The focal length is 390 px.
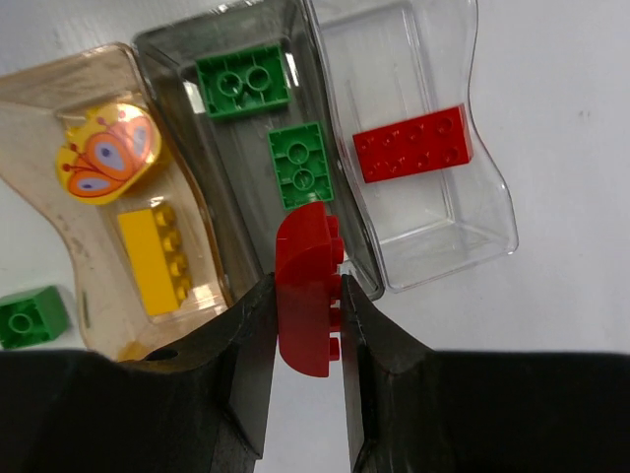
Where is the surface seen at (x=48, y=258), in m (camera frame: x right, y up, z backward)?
(-0.181, -0.016, -0.252)

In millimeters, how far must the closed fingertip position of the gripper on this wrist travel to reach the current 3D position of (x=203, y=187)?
107

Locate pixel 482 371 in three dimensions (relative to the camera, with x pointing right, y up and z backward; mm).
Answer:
(14, -12, -33)

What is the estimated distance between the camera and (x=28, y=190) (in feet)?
0.634

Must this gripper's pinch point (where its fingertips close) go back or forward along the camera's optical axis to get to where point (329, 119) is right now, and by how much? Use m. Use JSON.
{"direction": "forward", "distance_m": 0.059}

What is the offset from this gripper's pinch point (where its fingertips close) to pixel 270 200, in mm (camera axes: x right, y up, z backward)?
(-30, 41, -109)

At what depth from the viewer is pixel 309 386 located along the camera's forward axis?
297 millimetres

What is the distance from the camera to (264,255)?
0.876ft

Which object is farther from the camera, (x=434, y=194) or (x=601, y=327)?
(x=601, y=327)

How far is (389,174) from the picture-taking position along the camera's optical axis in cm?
23.3

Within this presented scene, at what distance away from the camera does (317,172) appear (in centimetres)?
23.6

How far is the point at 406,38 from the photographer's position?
24.4 centimetres

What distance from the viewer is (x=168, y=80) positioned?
0.693ft

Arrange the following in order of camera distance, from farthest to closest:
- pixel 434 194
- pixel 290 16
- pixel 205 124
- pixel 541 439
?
pixel 434 194 > pixel 205 124 > pixel 290 16 > pixel 541 439

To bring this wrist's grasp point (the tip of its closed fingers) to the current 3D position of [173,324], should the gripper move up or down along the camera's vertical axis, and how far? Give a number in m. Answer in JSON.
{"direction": "down", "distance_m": 0.043}

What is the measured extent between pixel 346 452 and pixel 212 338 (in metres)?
0.282

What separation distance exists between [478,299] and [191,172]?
0.225 m

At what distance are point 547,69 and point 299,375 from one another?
0.916 ft

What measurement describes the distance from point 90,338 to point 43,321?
6.0 cm

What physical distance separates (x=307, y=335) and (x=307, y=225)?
4.1 cm

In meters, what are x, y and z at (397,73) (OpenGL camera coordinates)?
(0.048, 0.104, -0.248)

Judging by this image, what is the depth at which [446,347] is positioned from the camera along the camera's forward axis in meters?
0.303

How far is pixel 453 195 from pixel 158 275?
0.201 meters

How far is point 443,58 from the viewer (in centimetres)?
24.9

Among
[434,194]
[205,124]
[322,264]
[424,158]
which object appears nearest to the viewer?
[322,264]

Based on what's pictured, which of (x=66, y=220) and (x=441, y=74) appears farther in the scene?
(x=441, y=74)

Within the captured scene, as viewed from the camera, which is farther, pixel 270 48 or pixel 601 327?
pixel 601 327
